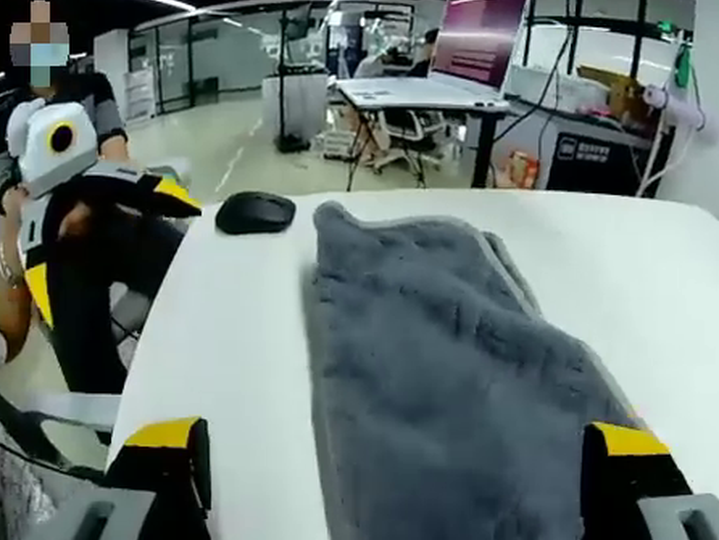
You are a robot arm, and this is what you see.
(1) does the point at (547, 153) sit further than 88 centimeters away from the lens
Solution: yes
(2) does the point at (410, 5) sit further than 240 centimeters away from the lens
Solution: yes
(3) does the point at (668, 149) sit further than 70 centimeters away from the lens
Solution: yes
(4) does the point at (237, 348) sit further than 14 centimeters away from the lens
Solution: yes
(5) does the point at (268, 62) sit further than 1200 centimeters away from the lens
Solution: no
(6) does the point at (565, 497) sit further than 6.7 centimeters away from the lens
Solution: yes
